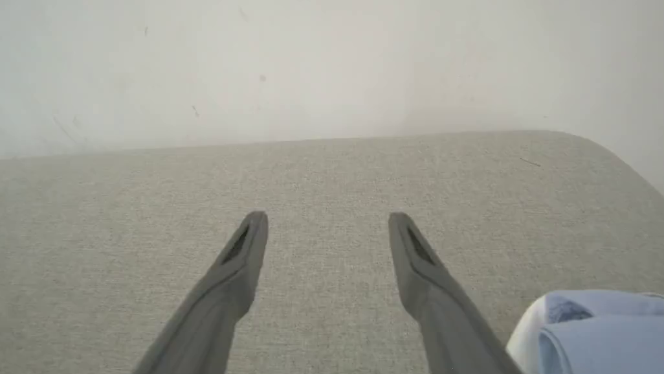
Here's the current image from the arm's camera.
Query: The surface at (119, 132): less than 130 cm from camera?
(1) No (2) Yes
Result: 2
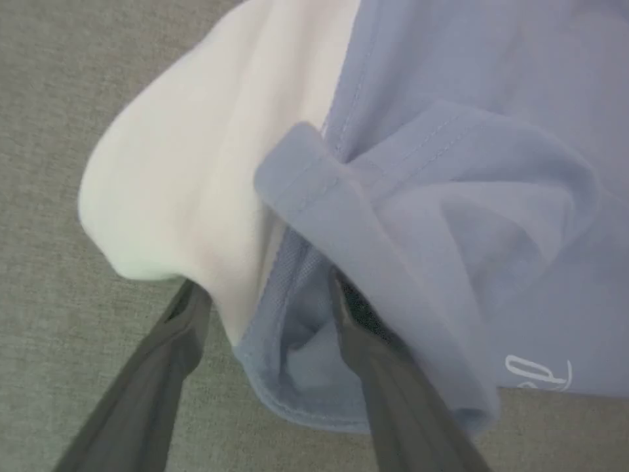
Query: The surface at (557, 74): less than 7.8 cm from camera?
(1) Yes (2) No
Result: 2
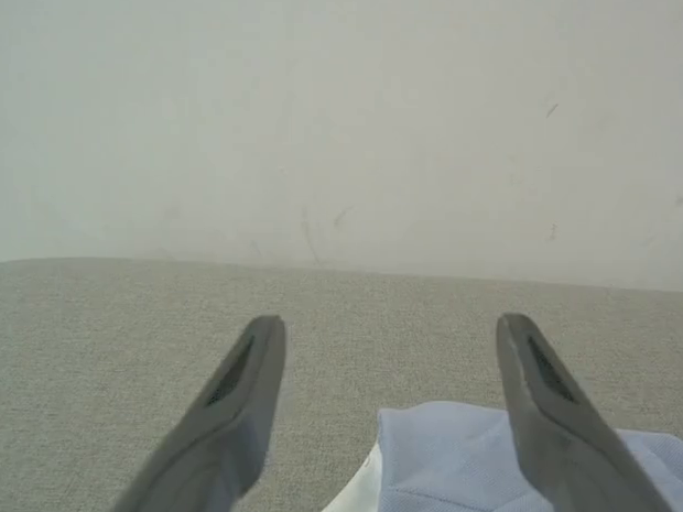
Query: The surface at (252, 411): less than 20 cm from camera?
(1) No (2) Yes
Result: 2
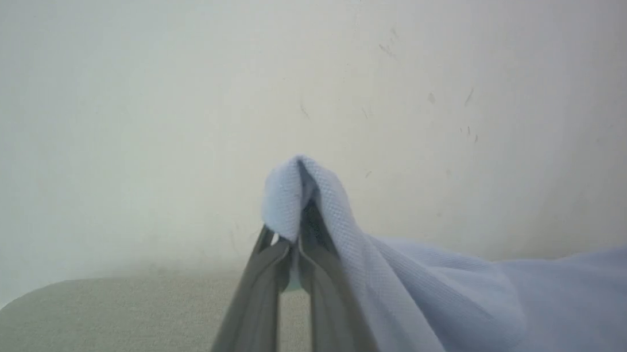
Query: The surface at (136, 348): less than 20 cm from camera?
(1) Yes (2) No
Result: 2
